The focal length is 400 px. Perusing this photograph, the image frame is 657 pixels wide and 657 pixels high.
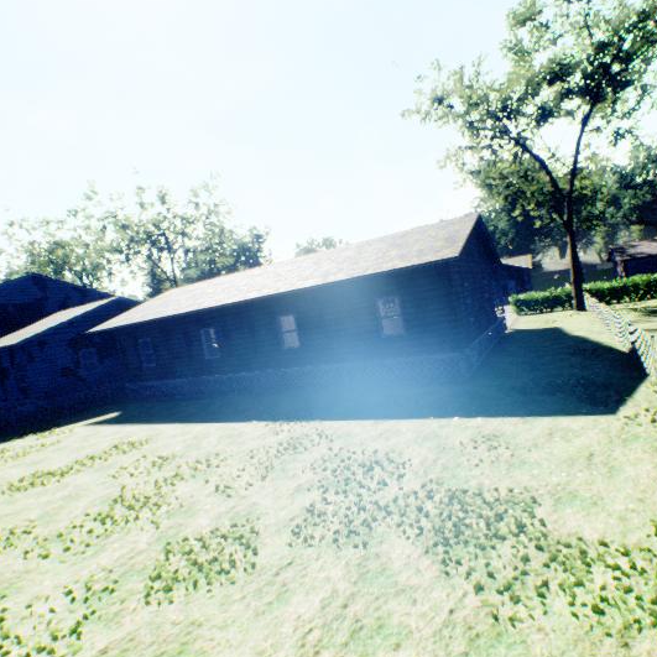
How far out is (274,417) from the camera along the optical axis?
46.8 feet

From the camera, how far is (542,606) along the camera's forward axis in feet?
13.2

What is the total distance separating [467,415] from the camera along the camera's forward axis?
1056 centimetres

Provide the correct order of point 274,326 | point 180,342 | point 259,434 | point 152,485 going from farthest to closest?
point 180,342
point 274,326
point 259,434
point 152,485

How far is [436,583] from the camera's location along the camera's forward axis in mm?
4687

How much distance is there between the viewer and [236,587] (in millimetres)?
5403

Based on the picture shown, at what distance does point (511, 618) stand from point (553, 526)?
181 cm

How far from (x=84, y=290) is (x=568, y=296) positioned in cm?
4256

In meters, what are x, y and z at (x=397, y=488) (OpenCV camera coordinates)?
(1.29, 2.95, 7.24)

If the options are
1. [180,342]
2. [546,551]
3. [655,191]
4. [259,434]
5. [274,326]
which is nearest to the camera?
[546,551]

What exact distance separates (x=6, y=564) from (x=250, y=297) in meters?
11.8

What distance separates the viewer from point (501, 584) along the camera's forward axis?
4.34 metres

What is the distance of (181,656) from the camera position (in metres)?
4.44

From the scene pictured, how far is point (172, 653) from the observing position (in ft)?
14.8

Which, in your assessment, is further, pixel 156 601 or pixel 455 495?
pixel 455 495

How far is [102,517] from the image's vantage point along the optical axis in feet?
27.7

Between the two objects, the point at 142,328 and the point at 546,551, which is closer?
the point at 546,551

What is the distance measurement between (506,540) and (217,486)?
20.1ft

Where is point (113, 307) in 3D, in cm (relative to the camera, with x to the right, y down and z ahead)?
(-1466, -144, 2817)

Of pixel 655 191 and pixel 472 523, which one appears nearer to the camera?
pixel 472 523

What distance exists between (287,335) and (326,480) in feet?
75.0

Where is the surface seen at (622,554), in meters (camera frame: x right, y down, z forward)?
(3.48, 2.68, 4.46)

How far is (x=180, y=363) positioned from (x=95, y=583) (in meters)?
16.6
